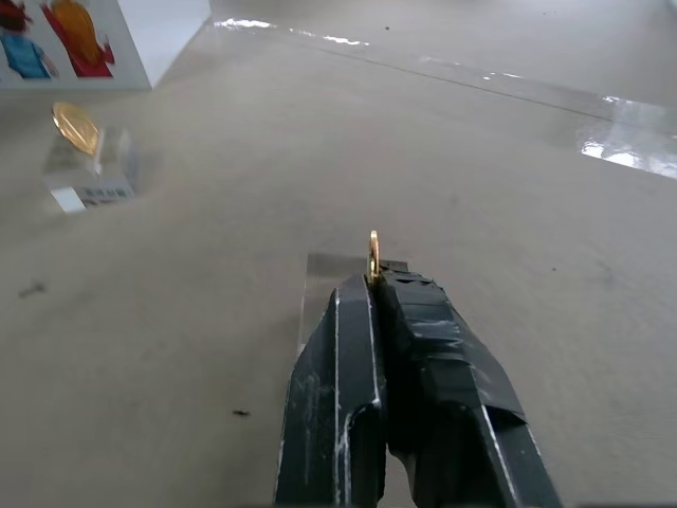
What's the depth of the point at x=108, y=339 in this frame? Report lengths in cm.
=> ~13.0 cm
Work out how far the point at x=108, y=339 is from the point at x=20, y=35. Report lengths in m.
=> ~0.202 m
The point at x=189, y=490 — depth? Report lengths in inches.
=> ~3.9 in
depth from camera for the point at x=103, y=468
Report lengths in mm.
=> ~104 mm
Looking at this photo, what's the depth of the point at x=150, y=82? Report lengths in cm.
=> ~24.1 cm
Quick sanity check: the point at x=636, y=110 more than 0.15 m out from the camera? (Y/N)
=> Y
